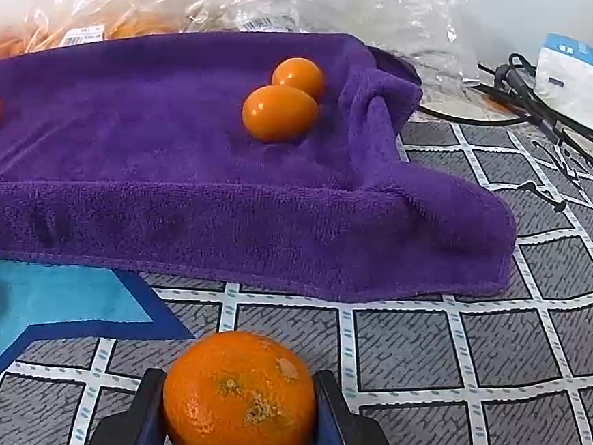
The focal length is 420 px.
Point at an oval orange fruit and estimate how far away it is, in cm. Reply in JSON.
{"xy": [236, 396], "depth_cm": 9.3}
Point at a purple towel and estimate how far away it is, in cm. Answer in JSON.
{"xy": [119, 155], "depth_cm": 22.1}
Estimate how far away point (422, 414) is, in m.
0.119
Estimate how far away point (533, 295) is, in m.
0.144
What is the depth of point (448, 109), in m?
0.262
